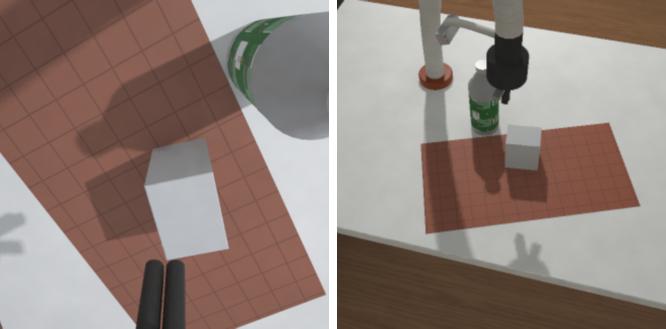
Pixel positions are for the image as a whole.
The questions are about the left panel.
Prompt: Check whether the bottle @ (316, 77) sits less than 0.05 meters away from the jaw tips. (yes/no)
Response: no

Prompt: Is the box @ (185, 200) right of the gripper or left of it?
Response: Pretty sure it's right.

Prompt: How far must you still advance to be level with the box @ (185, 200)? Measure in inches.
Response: The box @ (185, 200): 4.2 inches.

